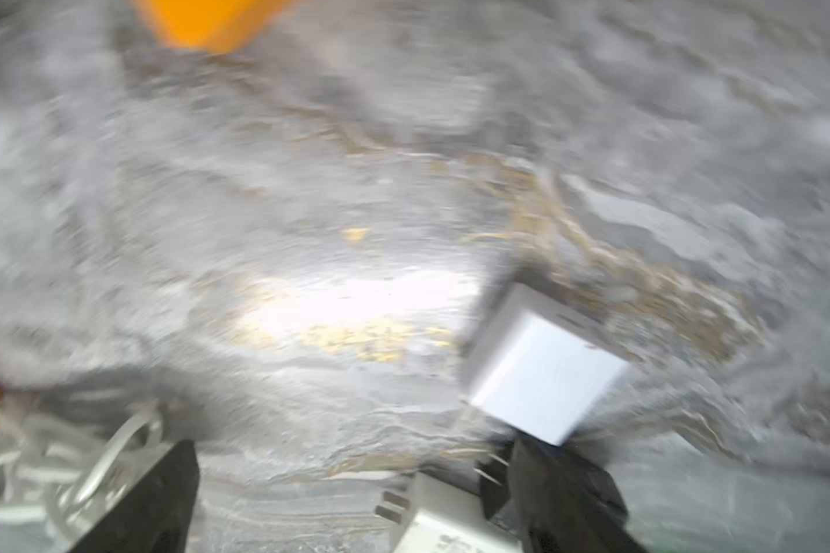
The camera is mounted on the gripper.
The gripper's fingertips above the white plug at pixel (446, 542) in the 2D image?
yes
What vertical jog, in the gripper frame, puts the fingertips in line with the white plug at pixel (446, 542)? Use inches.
down 5.6
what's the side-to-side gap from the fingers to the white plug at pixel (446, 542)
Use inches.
right 1.8
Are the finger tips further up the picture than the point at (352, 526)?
yes
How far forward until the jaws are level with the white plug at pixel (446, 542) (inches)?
2.3
